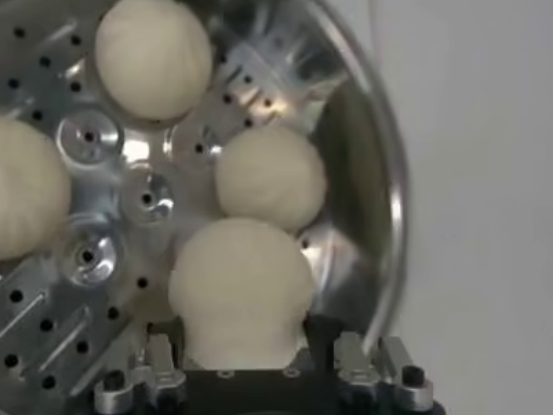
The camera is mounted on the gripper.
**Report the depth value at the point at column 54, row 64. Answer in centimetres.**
27 centimetres

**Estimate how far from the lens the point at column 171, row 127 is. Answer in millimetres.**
296 millimetres

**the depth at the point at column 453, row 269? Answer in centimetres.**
50 centimetres

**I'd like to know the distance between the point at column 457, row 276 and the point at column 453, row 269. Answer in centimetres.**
1 centimetre

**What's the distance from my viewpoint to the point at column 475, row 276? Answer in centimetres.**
48 centimetres

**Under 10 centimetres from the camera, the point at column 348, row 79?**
No

